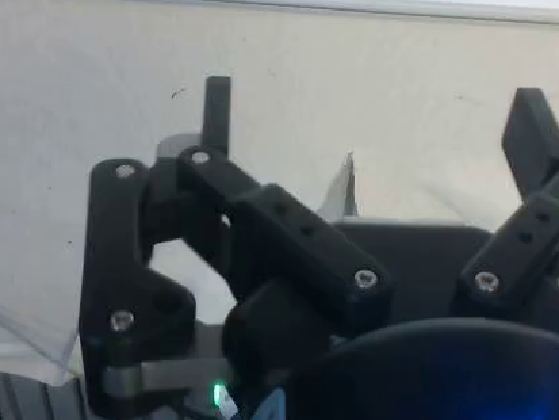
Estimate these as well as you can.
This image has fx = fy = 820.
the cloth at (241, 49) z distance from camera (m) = 0.615
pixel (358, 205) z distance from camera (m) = 0.734
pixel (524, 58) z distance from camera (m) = 0.617
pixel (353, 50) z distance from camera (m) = 0.614
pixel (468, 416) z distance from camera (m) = 0.106
